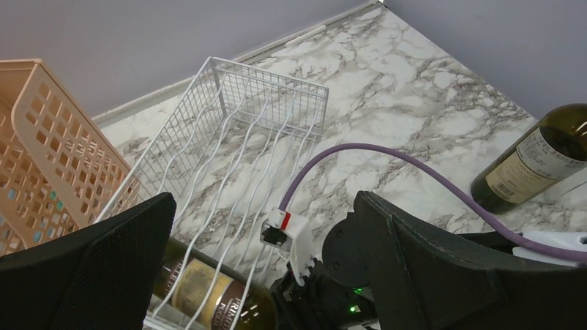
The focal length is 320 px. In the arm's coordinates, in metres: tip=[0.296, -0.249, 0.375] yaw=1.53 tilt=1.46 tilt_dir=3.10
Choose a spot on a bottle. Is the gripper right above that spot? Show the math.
Bottle: pixel (544, 157)
Where the gripper would land: (273, 313)
Gap right in the picture ≈ 0.341 m
Gap up in the picture ≈ 0.150 m
Picture right, in the arm's axes = (cos(yaw), sin(yaw)) = (cos(1.53), sin(1.53)) = (0.041, 0.999)
Picture up, in the arm's axes = (-sin(yaw), cos(yaw)) = (-0.999, 0.041)
Move = gap right · picture right + gap up · picture up = 0.341 · (0.041, 0.999) + 0.150 · (-0.999, 0.041) = (-0.136, 0.347) m
Goal = tip + move = (0.296, -0.249) + (-0.136, 0.347) = (0.160, 0.098) m
Distance to move = √((-0.136)² + 0.347²) = 0.373 m
Lined up (within 0.02 m)? 0.373 ≥ 0.02, so no
